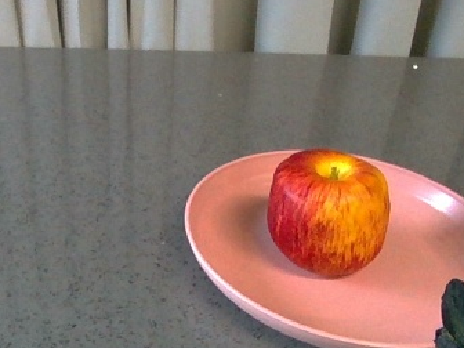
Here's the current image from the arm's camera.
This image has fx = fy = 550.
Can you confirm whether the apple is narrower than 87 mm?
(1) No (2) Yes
2
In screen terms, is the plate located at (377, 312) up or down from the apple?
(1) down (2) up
1
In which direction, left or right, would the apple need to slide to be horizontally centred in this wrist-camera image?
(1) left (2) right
1
